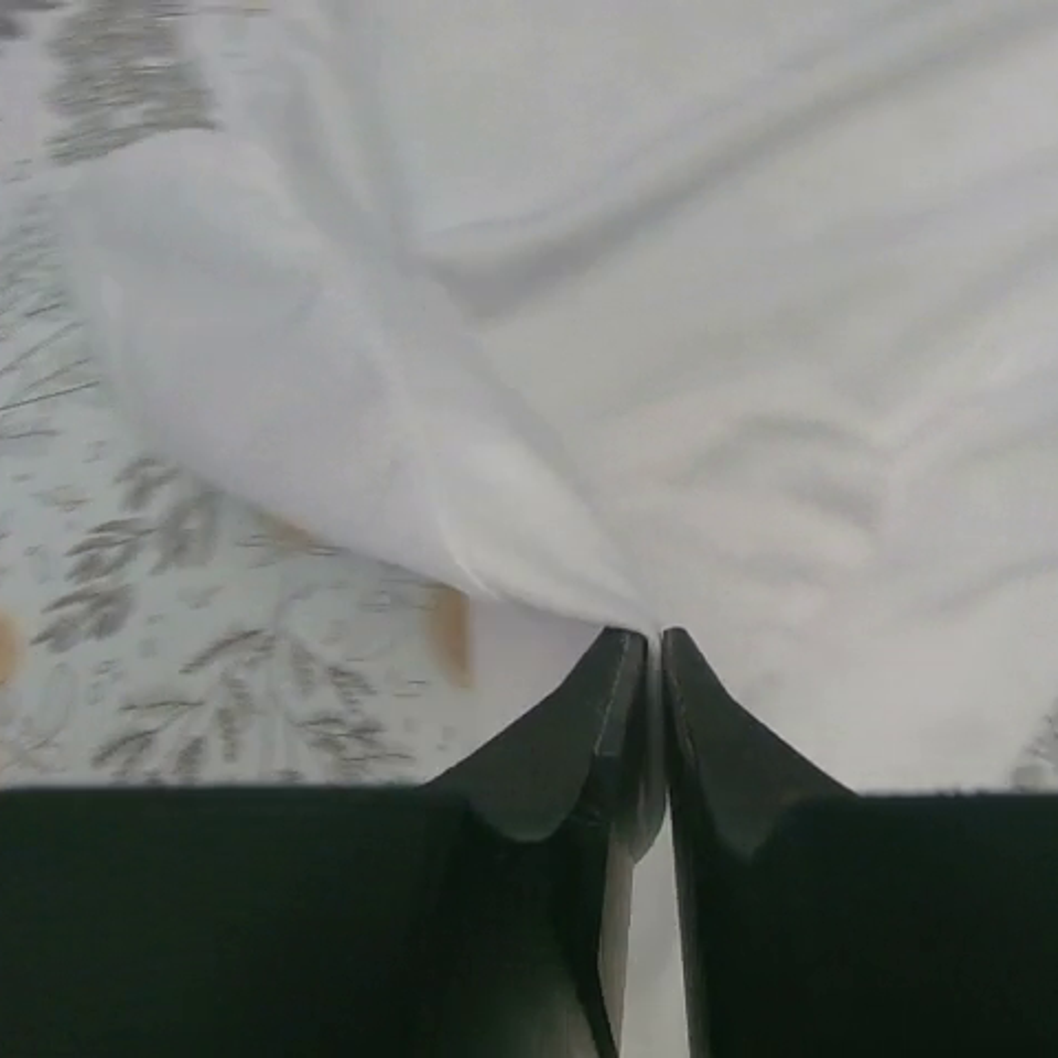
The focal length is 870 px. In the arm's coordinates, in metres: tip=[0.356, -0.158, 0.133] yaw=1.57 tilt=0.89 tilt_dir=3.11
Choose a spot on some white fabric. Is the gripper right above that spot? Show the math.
White fabric: at (884, 303)
Going straight down, the gripper lands at: (638, 598)
Error right in the image ≈ 0.077 m
Error up in the image ≈ 0.093 m
Image right, in the arm's axes = (cos(yaw), sin(yaw)) = (cos(1.57), sin(1.57)) = (0.001, 1.000)
Image up, in the arm's axes = (-sin(yaw), cos(yaw)) = (-1.000, 0.001)
Move = error right × image right + error up × image up = 0.077 × (0.001, 1.000) + 0.093 × (-1.000, 0.001) = (-0.093, 0.077) m
New position = tip + move = (0.356, -0.158) + (-0.093, 0.077) = (0.263, -0.081) m
Length of the move = √((-0.093)² + 0.077²) = 0.121 m
Lined up (within 0.02 m)? 0.121 ≥ 0.02, so no
